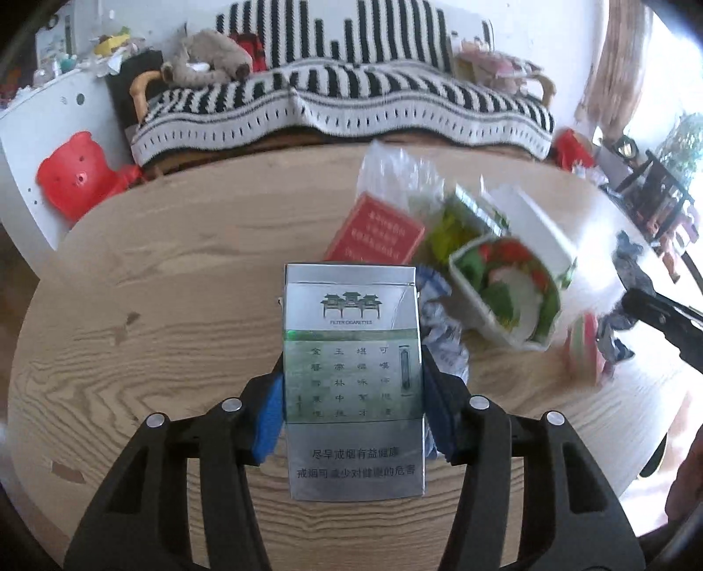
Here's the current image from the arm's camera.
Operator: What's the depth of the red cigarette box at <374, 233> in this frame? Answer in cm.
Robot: Roughly 18.6 centimeters from the viewpoint.
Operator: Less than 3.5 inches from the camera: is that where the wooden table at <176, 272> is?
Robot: no
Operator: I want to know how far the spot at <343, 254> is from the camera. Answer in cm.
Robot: It's 18.7 centimeters away.
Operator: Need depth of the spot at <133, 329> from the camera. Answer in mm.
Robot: That's 184 millimeters.
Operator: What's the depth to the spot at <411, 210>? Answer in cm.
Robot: Its depth is about 20.9 centimeters.
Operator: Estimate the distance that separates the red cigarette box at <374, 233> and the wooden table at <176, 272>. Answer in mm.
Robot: They're about 194 millimeters apart.
